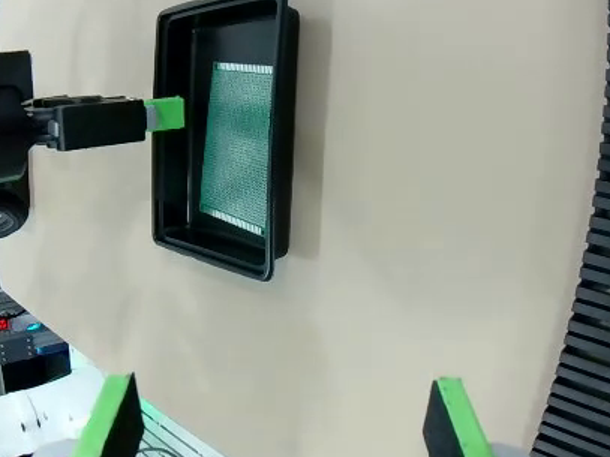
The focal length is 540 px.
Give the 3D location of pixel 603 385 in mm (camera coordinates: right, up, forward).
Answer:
(137, -71, 211)

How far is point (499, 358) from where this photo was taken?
272mm

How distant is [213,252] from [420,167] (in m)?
0.165

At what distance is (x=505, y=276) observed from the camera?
0.266 meters

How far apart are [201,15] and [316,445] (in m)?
0.330

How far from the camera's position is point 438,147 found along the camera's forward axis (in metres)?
0.286

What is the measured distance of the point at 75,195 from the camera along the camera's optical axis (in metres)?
0.599

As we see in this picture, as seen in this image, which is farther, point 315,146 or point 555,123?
point 315,146

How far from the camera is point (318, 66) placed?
0.335 meters

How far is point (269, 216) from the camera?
34.0 cm

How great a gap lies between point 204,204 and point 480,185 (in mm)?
233

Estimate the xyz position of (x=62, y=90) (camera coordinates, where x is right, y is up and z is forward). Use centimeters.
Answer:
(-29.9, 17.3, 60.1)

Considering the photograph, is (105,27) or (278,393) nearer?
(278,393)

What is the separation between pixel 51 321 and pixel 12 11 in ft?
1.655

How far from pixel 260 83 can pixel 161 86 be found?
3.49 inches

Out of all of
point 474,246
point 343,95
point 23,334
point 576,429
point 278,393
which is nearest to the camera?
point 576,429

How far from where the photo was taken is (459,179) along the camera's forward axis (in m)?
0.279

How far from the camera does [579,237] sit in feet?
0.781

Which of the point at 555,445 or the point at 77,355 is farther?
the point at 77,355

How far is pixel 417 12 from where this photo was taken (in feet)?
0.927

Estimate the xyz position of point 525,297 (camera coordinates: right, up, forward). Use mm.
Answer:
(115, -35, 260)

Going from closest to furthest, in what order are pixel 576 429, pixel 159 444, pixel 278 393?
pixel 576 429, pixel 278 393, pixel 159 444

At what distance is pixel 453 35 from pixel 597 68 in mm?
82
